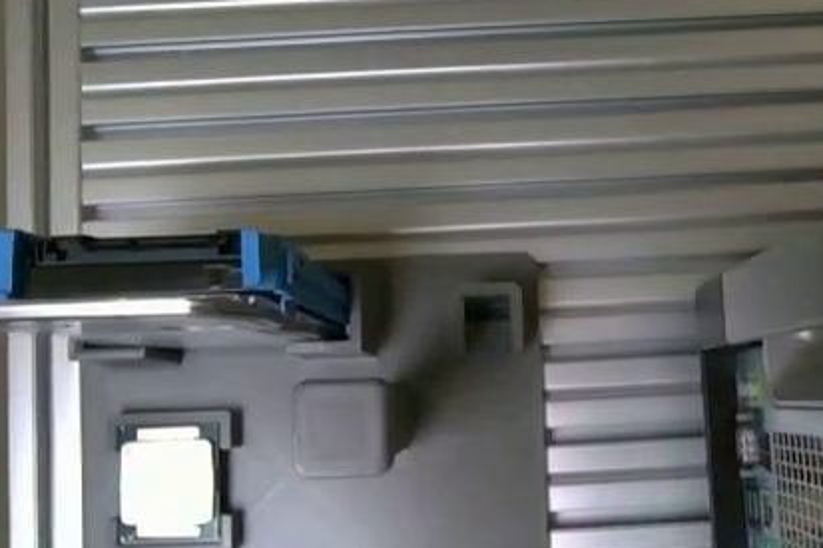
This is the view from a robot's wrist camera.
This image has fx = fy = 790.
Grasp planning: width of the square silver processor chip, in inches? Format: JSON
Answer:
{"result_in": 1.7}
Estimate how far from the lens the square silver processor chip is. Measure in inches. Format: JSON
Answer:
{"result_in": 13.8}
